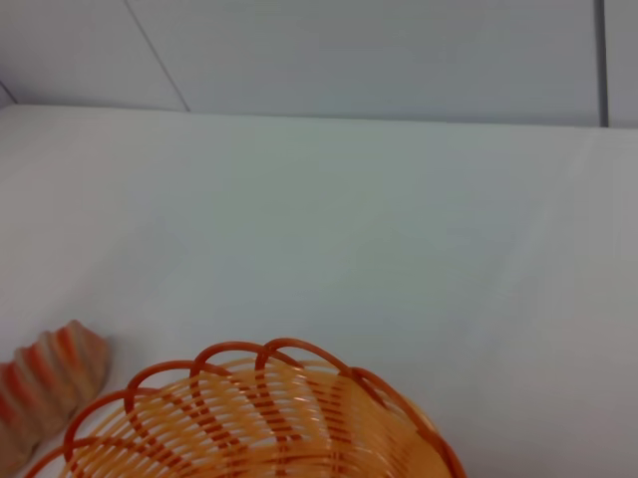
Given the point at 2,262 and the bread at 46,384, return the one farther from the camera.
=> The point at 2,262
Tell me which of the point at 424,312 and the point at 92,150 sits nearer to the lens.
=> The point at 424,312
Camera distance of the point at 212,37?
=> Roughly 550 mm
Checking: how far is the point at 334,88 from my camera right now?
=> Roughly 518 mm
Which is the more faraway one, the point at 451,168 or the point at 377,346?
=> The point at 451,168
